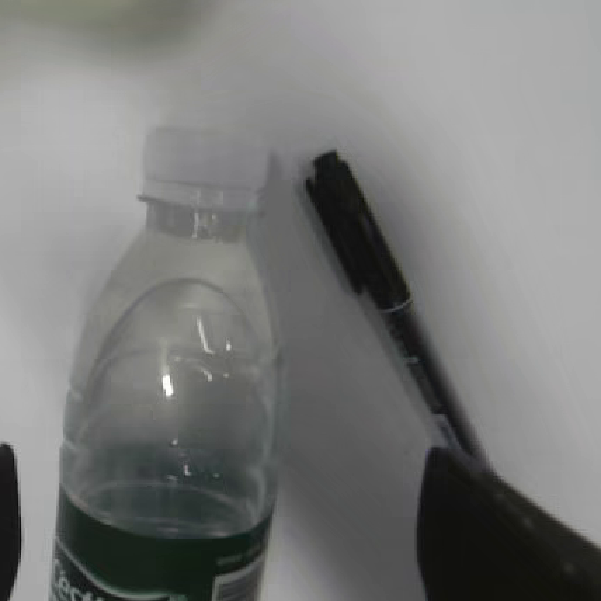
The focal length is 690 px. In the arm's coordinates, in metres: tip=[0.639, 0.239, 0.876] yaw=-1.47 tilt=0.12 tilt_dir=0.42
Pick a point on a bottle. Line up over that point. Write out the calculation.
Bottle: at (172, 420)
Spot straight below the gripper: (221, 403)
Offset right in the image ≈ -0.011 m
Offset up in the image ≈ -0.003 m
Image right, in the arm's axes = (cos(yaw), sin(yaw)) = (cos(-1.47), sin(-1.47)) = (0.101, -0.995)
Image up, in the arm's axes = (-sin(yaw), cos(yaw)) = (0.995, 0.101)
Move = offset right × image right + offset up × image up = -0.011 × (0.101, -0.995) + (-0.003) × (0.995, 0.101) = (-0.004, 0.011) m
Goal = tip + move = (0.639, 0.239) + (-0.004, 0.011) = (0.635, 0.250) m
Distance to move = √((-0.004)² + 0.011²) = 0.012 m
Lined up to begin with (within 0.02 m)? 0.012 < 0.02, so yes
